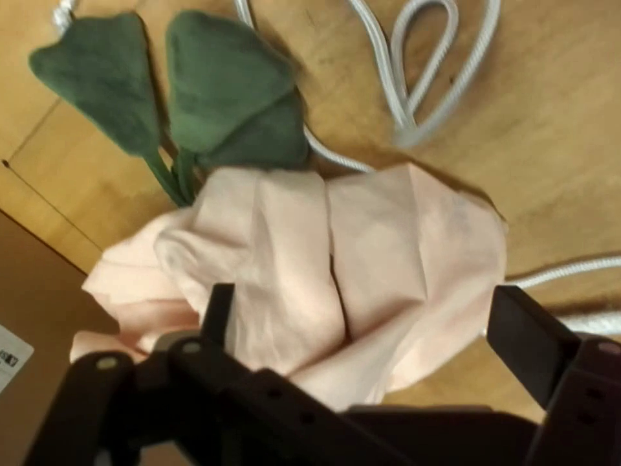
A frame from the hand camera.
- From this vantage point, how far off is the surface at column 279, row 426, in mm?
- 82 mm.
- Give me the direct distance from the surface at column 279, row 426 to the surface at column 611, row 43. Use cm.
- 25.4 cm.
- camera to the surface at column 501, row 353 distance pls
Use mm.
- 159 mm.
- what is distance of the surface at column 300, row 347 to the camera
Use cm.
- 26.5 cm.
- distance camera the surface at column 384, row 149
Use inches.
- 11.3 in.
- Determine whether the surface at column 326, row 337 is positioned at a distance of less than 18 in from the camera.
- Yes.
